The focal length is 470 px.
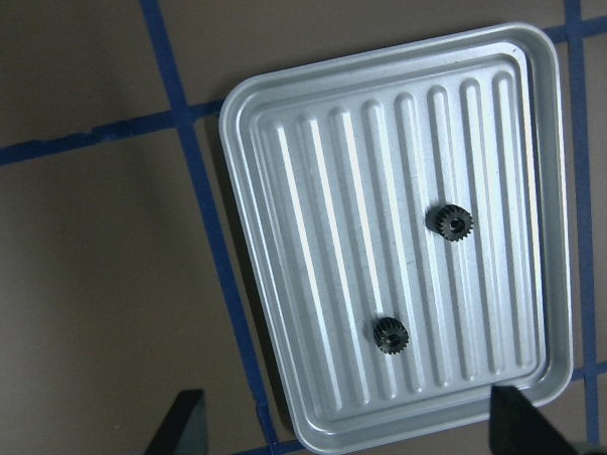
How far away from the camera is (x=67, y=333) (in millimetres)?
301

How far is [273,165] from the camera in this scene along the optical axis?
0.282 m

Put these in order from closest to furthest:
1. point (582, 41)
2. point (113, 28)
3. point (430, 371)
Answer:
1. point (113, 28)
2. point (582, 41)
3. point (430, 371)

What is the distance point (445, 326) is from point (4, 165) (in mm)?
293

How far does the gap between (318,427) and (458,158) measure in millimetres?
209

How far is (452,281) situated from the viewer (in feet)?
1.017

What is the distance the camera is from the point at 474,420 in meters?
0.329

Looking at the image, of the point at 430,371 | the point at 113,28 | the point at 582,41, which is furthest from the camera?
the point at 430,371

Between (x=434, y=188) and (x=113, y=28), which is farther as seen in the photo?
(x=434, y=188)

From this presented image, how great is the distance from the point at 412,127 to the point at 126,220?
0.182m

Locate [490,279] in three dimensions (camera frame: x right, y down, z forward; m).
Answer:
(0.126, 0.035, 0.312)

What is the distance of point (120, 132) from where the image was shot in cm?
27.0

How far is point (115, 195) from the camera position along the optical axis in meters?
0.279

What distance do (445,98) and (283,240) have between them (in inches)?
5.17

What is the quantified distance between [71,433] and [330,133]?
266 mm

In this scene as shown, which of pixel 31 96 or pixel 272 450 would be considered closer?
pixel 31 96

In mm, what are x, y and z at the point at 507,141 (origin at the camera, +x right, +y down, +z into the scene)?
(128, -54, 288)

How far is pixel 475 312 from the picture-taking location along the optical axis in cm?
31.7

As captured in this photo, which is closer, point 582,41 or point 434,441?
point 582,41

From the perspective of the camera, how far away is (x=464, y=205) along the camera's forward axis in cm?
29.7

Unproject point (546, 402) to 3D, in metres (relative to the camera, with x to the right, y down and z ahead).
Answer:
(0.173, 0.125, 0.327)

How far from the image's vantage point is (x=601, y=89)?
0.936 feet

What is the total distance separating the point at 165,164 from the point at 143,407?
6.58 inches
